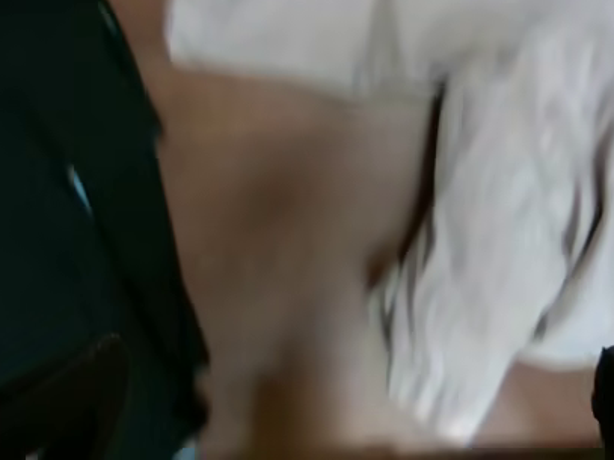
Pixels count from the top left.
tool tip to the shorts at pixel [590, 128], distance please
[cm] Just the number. 36.6
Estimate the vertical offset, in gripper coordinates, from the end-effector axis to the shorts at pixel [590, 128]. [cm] 5.8 down
